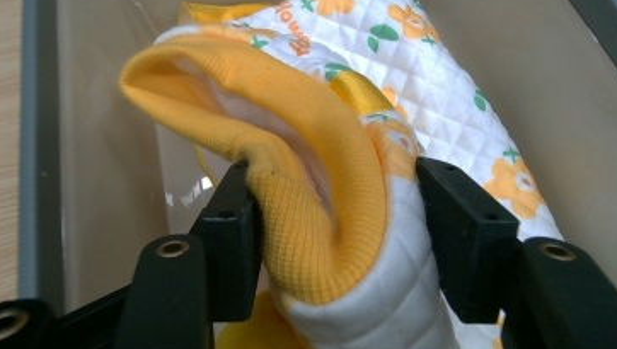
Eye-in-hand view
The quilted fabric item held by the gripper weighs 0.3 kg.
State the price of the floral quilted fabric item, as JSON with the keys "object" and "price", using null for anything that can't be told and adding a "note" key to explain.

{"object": "floral quilted fabric item", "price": null, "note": "The price can't be told from the photo."}

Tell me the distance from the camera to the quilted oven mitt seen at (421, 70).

16.7cm.

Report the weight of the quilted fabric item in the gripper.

The quilted fabric item weighs 0.3 kg.

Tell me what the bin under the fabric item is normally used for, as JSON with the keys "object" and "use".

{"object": "bin", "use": "holding and storing items"}

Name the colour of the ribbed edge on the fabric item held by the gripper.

The ribbed edge is yellow-orange.

